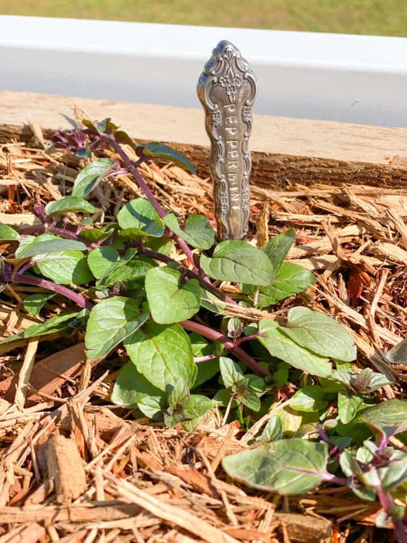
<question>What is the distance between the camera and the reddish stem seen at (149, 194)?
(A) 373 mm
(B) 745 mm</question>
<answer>A</answer>
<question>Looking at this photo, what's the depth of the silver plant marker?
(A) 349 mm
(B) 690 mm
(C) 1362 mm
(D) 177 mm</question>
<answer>A</answer>
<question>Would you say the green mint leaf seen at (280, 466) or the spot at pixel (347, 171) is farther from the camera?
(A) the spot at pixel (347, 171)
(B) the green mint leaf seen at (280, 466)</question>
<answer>A</answer>
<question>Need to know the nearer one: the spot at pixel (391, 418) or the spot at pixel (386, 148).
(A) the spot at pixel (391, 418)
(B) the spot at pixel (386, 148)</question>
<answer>A</answer>
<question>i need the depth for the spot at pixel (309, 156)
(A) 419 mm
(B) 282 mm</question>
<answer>A</answer>
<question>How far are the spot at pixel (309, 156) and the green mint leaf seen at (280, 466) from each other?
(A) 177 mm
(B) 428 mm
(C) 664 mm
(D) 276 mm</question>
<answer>A</answer>
